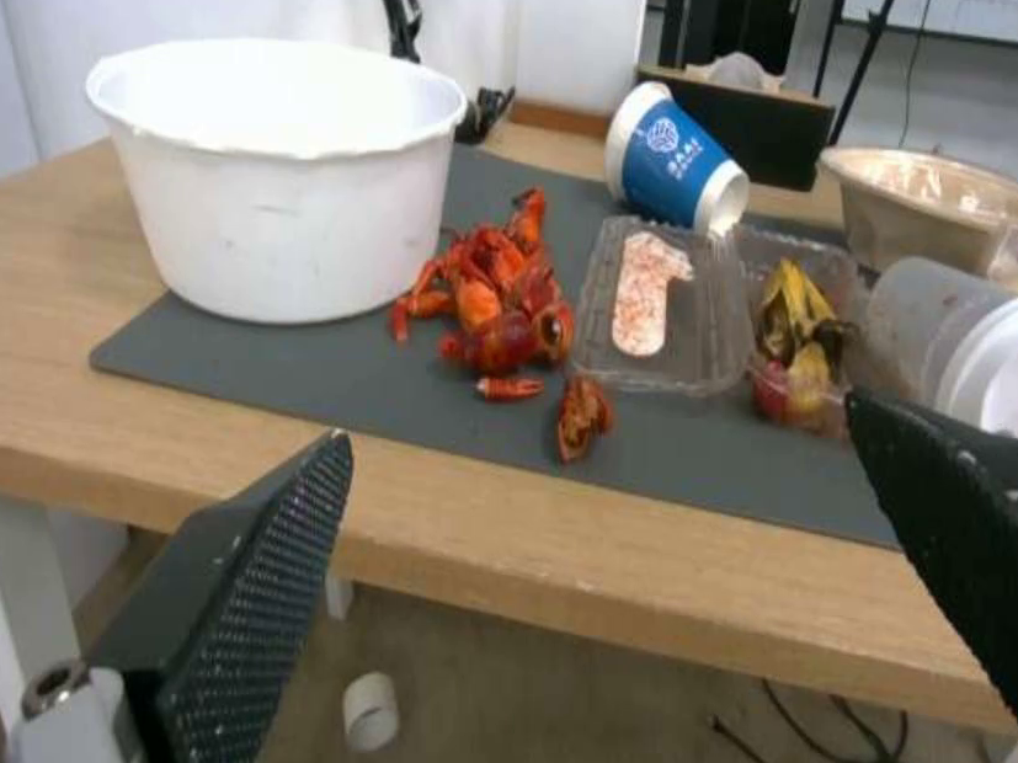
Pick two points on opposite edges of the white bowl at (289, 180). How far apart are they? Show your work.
True size ≈ 16.4 cm
Opposite edges: (127, 180), (444, 180)
Size in the image = 444 − 127 = 317 px
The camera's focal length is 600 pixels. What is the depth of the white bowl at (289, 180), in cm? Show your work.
Distance = focal length × true size ÷ size in the image = 600 × 16.4 ÷ 317 = 31.0 cm
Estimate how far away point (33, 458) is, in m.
0.243
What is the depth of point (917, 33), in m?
2.211
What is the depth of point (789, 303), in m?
0.394
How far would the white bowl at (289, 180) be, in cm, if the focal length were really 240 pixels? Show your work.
Distance = focal length × true size ÷ size in the image = 240 × 16.4 ÷ 317 = 12.4 cm
